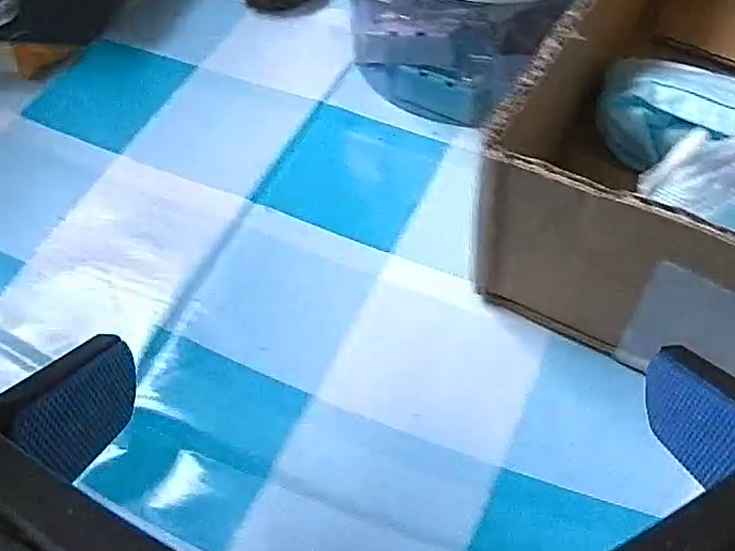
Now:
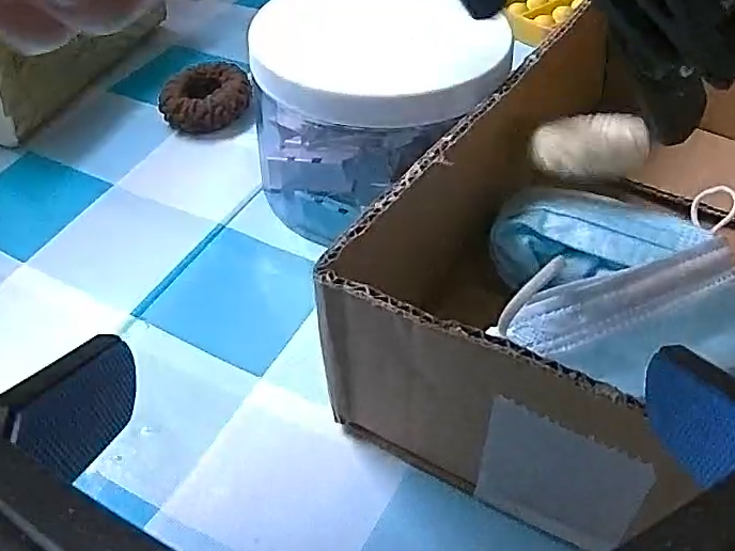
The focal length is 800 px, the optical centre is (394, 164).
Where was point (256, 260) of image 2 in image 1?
[364, 135]
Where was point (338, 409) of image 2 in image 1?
[480, 281]
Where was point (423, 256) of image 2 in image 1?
[550, 128]
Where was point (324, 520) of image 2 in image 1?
[478, 390]
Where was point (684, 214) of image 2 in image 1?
out of view
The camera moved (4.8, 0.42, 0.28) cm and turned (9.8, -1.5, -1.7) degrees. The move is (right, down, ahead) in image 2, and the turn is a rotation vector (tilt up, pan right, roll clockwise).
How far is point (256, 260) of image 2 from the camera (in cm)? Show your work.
Match in image 1: (364, 135)
Lens distortion: small
With the camera's turn undone = (364, 135) rotated by (-9.8, 1.5, 1.7) degrees = (384, 272)
Disparity in x = 384 − 256 = 128 px
Pixels from centre = 384 − 394 = -10 px
Depth = (focal length × move right − pixels from centre × move ahead) ÷ disparity = (800 × 4.8 − (-10) × 0.28) ÷ 128 = (3840 − (-2.8)) ÷ 128 = 3842.8 ÷ 128 = 30.0 cm
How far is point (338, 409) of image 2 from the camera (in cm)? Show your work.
Match in image 1: (480, 281)
Lens distortion: too large to triangulate
Depth by eye ≈ 22.9 cm
